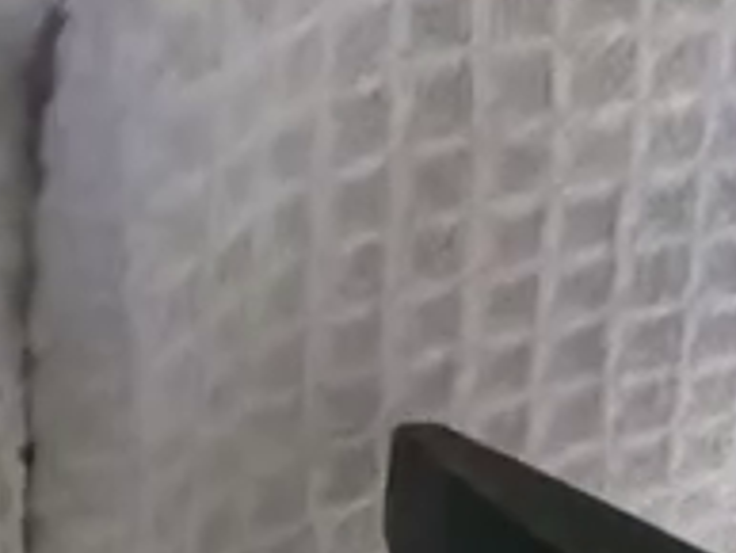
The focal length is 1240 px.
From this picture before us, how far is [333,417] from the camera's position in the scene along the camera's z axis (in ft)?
0.385

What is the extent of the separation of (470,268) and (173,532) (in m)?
0.036

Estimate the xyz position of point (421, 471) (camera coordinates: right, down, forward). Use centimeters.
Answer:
(0.4, 1.5, 10.2)

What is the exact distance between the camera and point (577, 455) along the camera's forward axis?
0.433ft

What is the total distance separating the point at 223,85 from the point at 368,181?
0.018 m

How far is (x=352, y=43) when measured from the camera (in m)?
0.105

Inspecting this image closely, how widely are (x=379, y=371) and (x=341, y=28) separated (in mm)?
33

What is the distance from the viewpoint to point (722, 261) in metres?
0.131

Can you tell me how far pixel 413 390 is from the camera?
4.76 inches

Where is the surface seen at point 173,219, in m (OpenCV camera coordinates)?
(-0.016, -0.005, 0.099)

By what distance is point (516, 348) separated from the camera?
124 mm

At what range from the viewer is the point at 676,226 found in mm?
126

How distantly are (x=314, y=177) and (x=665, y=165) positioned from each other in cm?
3.5

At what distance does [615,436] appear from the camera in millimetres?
133

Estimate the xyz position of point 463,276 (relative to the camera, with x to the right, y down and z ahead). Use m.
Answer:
(0.008, 0.000, 0.119)

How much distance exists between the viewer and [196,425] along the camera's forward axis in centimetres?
10.7
